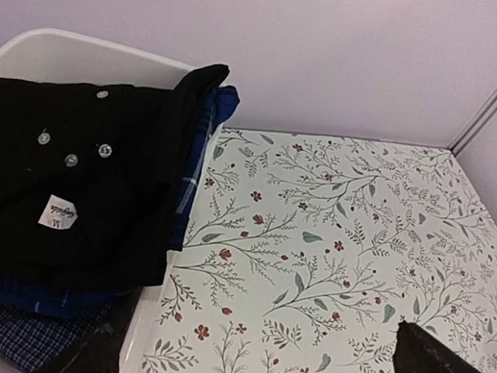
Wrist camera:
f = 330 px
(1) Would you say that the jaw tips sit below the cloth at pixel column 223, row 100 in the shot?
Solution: Yes.
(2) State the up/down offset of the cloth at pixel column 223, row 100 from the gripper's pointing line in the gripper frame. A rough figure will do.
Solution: Just 30 millimeters up.
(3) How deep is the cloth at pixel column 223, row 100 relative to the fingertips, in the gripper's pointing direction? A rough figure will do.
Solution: Roughly 218 millimeters.
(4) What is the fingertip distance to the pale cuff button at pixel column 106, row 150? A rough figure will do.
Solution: Approximately 217 millimeters.
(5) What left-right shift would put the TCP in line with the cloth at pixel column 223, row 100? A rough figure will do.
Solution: Roughly 29 millimeters left.
